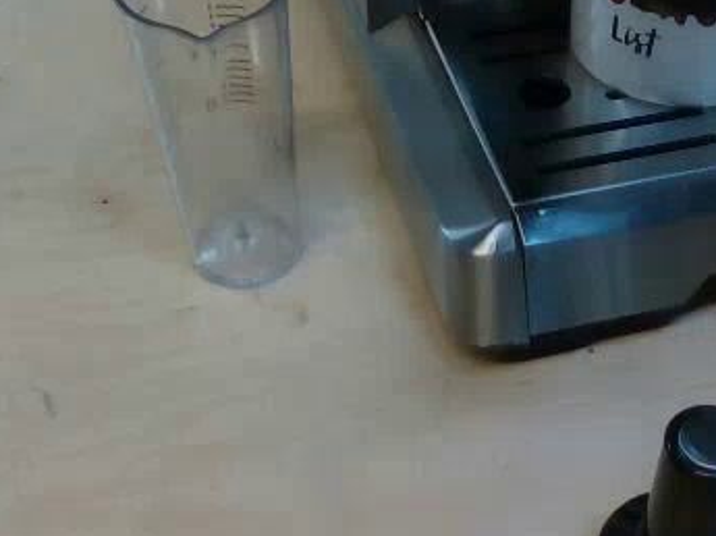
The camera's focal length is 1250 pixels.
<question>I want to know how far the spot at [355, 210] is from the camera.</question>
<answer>48.0 cm</answer>
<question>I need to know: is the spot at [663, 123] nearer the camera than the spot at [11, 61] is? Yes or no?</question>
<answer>Yes</answer>
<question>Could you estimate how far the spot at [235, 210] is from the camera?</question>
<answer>42.8 cm</answer>
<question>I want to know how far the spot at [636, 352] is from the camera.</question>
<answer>42.4 cm</answer>
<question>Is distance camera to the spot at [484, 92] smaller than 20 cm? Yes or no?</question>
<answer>No</answer>
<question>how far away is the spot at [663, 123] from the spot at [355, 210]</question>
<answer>12.2 cm</answer>
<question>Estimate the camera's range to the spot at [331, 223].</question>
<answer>47.6 cm</answer>
